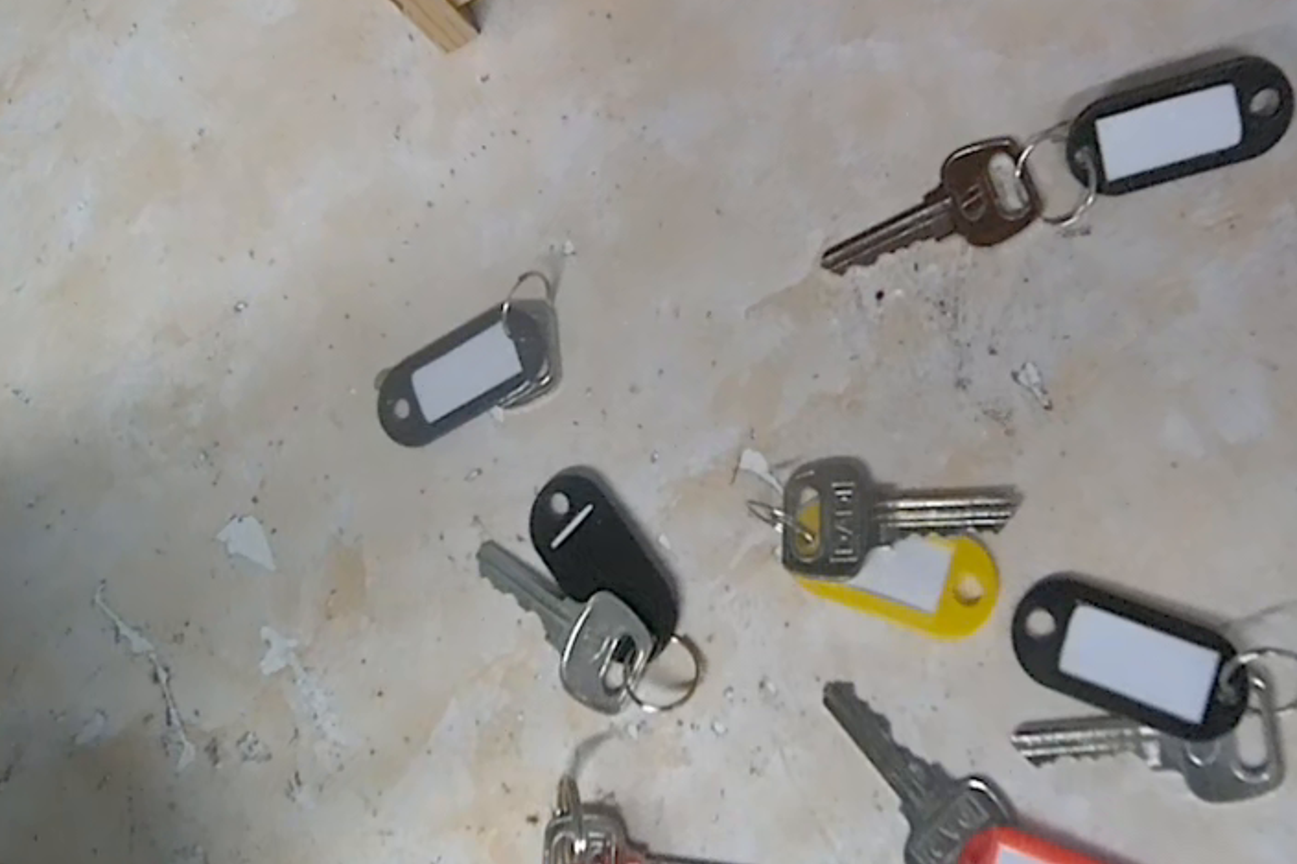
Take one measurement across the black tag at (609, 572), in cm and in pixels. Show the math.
Actual size ≈ 4.8 cm
Opposite edges: (543, 487), (665, 644)
Size in the image = √((665 - 543)² + (644 - 487)²) = 199 px
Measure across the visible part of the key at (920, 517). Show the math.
Actual size ≈ 5.2 cm
Opposite edges: (780, 517), (1010, 517)
Size in the image = 1010 - 780 = 230 px
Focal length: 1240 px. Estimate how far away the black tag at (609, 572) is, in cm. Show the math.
Distance from the camera = focal length · actual size / size in the image = 1240 · 4.8 / 199 = 29.9 cm
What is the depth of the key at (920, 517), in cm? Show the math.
Distance from the camera = focal length · actual size / size in the image = 1240 · 5.2 / 230 = 28.0 cm
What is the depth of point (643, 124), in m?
0.326
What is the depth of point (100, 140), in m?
0.383
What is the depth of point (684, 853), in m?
0.280
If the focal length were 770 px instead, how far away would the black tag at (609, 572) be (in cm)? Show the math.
Distance from the camera = focal length · actual size / size in the image = 770 · 4.8 / 199 = 18.6 cm
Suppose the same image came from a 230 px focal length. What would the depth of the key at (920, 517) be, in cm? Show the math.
Distance from the camera = focal length · actual size / size in the image = 230 · 5.2 / 230 = 5.2 cm
